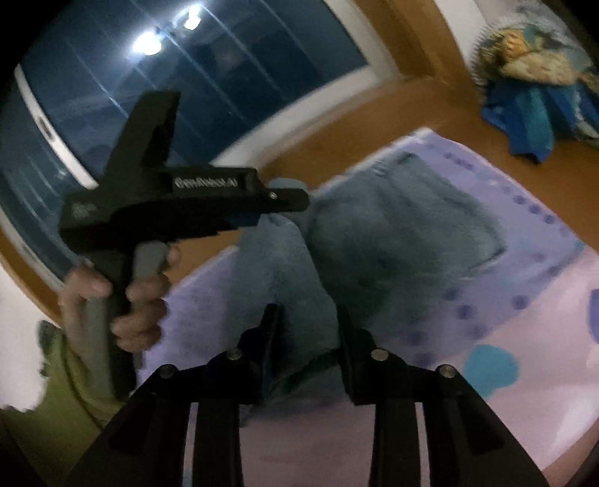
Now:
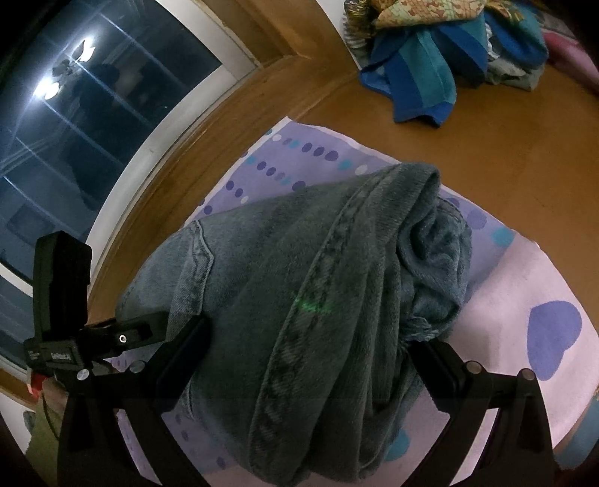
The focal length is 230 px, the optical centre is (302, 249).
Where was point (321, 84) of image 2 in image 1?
[448, 108]
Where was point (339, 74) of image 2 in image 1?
[461, 104]
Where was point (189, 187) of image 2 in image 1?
[329, 159]
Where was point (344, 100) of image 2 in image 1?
[470, 127]
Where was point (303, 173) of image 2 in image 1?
[449, 172]
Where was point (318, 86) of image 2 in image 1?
[445, 109]
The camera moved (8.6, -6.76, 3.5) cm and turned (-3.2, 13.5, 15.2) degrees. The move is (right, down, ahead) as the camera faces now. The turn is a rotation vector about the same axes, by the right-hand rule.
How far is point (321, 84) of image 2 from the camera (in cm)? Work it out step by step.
Same point in image 1: (448, 108)
Lens distortion: too large to triangulate
Depth ≈ 30.0 cm
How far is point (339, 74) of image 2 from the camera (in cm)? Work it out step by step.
Same point in image 1: (461, 104)
Lens distortion: too large to triangulate
Depth ≈ 30.1 cm
